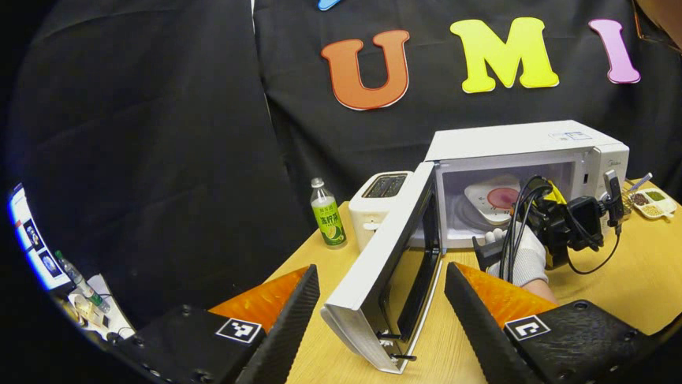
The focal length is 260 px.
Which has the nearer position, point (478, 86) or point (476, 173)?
point (476, 173)

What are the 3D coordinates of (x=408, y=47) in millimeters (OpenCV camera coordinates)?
(196, -517, 654)

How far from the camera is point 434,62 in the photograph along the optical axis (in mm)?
649

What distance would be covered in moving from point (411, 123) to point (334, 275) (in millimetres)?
560

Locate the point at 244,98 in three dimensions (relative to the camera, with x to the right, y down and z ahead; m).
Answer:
(-0.335, -0.334, 0.748)

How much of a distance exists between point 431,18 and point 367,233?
75.9cm

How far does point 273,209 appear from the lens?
894 millimetres

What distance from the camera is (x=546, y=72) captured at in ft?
1.68

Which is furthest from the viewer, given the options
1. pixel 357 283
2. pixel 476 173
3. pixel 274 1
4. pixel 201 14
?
pixel 274 1

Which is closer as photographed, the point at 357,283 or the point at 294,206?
the point at 357,283

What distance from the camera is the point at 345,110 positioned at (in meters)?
0.79

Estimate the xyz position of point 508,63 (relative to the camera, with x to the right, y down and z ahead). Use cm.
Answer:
(51.4, -45.1, 55.9)

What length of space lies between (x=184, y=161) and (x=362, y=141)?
58.2cm

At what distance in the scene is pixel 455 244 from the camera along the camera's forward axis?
487 millimetres

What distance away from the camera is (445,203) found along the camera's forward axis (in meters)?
0.47

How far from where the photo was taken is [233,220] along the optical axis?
0.80 meters

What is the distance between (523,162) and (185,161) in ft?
2.77

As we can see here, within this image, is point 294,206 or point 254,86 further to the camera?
point 294,206

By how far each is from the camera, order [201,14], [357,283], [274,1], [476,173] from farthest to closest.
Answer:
[274,1], [201,14], [476,173], [357,283]

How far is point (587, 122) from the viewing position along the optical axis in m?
0.50

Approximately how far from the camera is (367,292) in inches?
6.84

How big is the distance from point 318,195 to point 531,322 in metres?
0.52

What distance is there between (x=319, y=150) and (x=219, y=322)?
2.726 feet
